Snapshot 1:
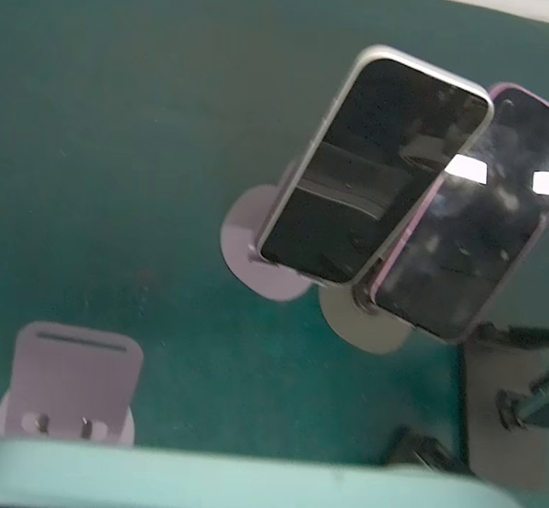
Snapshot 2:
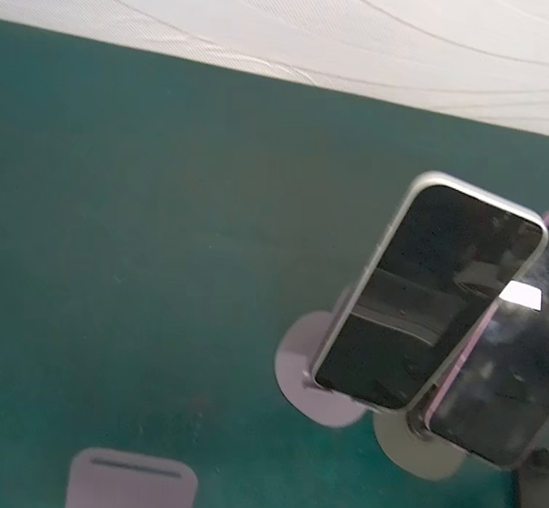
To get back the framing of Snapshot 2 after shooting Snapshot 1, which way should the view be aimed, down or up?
up
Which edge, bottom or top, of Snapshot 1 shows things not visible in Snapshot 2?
bottom
